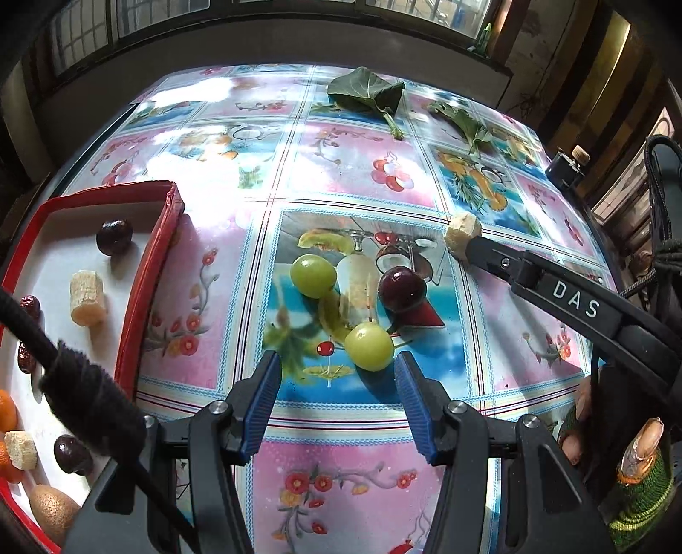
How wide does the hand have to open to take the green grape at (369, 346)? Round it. 3 cm
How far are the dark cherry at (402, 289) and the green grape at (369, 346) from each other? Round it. 4 cm
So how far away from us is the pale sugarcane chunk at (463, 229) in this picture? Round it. 17 cm
